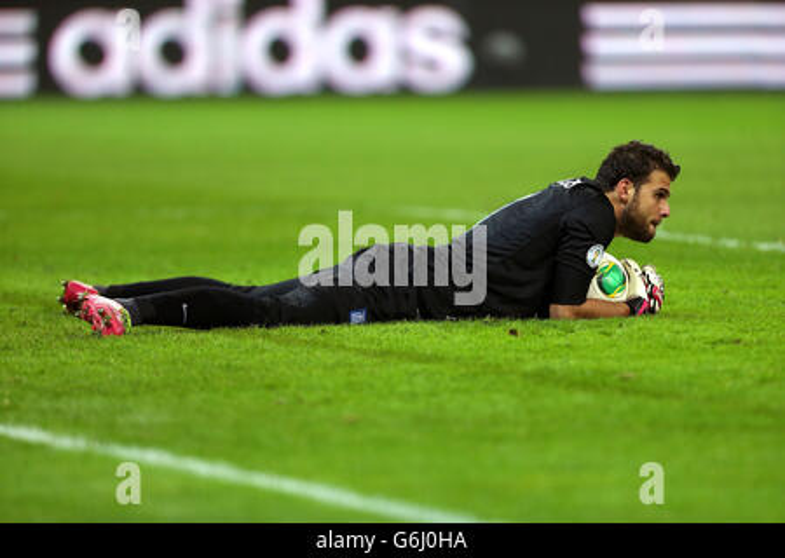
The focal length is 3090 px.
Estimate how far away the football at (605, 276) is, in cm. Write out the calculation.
Endpoints: (608, 253), (608, 300)
Actual span ≈ 25.3 cm
Span in pixels = 300 − 253 = 47 px
Distance from the camera = focal length × actual span / span in pixels = 3090 × 25.3 / 47 = 1663.3 cm
